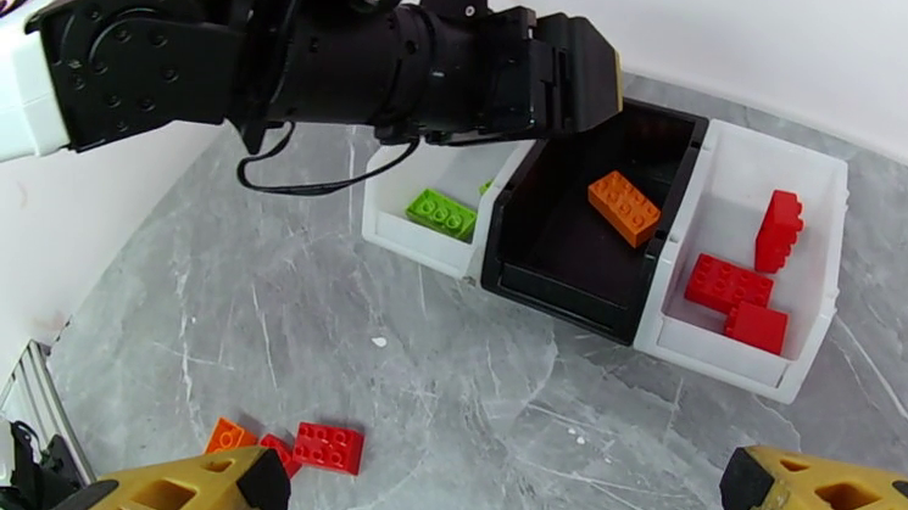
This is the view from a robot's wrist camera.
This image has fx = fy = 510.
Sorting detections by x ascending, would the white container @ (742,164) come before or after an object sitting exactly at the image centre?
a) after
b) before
a
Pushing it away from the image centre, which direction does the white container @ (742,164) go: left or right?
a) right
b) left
a
